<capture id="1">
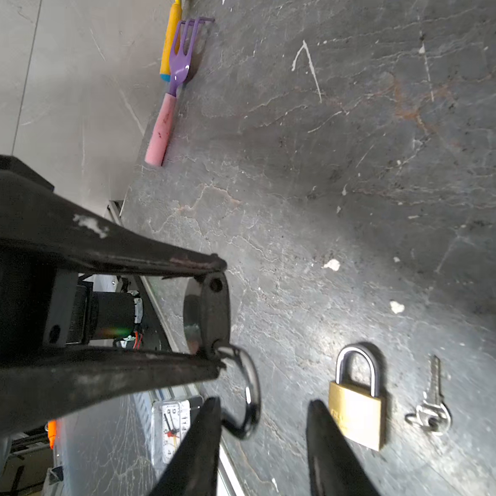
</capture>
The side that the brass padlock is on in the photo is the right.
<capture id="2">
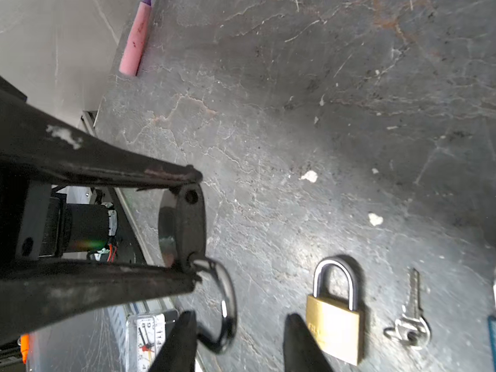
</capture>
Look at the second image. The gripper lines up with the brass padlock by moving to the right.
